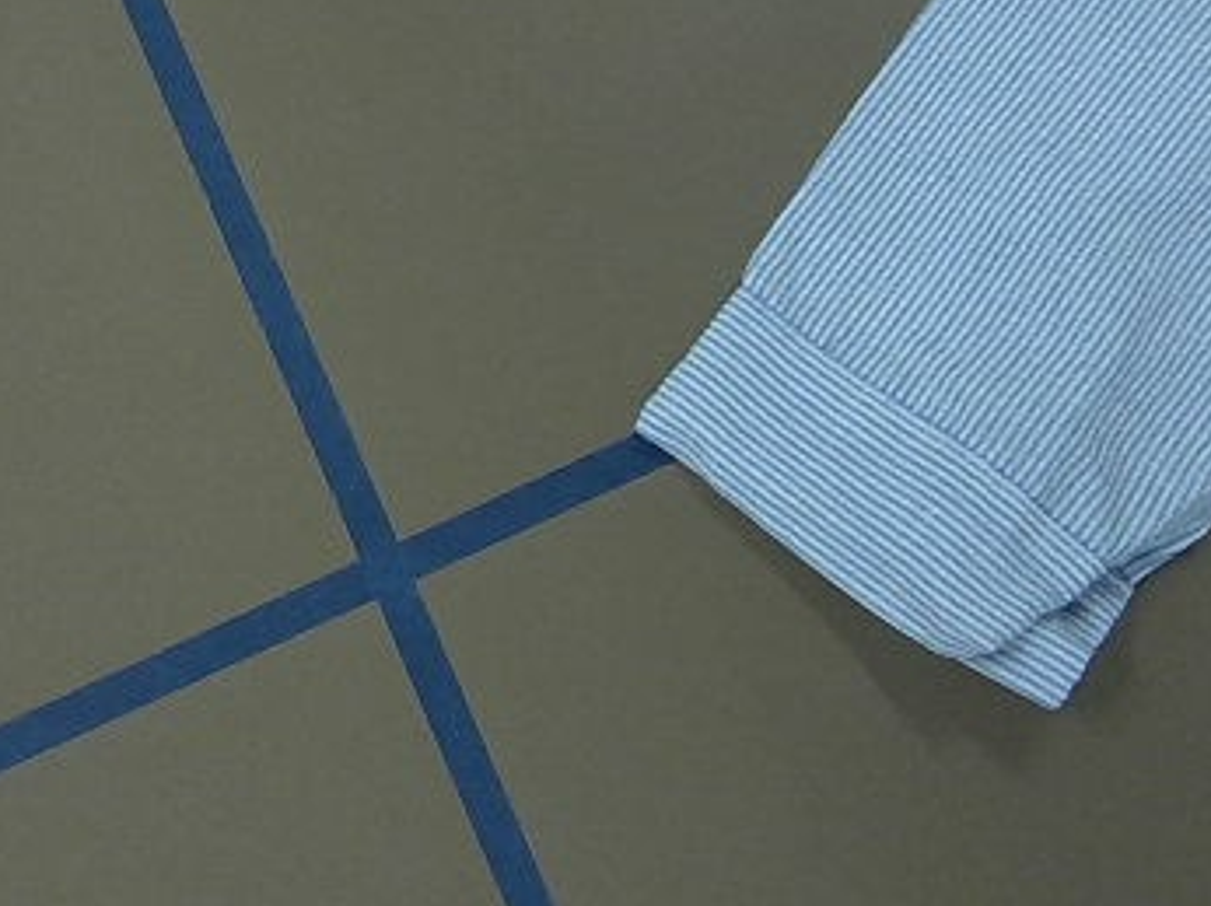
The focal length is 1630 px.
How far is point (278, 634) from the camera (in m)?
0.385
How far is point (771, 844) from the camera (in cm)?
37.1
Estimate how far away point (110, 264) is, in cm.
40.6
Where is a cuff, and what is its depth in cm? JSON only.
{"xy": [883, 501], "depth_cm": 38.0}
